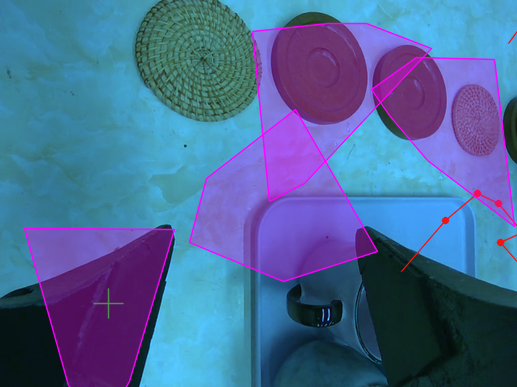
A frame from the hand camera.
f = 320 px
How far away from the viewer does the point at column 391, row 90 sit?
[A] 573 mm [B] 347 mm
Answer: B
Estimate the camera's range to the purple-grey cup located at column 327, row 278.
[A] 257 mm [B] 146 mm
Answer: A
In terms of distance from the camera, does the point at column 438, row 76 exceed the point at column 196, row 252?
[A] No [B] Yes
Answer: B
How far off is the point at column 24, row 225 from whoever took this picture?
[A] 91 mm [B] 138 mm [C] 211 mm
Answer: C
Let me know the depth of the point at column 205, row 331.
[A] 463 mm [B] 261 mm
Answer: B
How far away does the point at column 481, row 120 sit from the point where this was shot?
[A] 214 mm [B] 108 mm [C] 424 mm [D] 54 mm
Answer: C
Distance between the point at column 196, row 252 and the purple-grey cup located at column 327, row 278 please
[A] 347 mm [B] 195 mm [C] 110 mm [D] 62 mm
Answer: C
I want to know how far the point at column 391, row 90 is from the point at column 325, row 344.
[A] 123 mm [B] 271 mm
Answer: B
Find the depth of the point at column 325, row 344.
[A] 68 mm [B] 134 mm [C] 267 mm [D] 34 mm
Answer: C
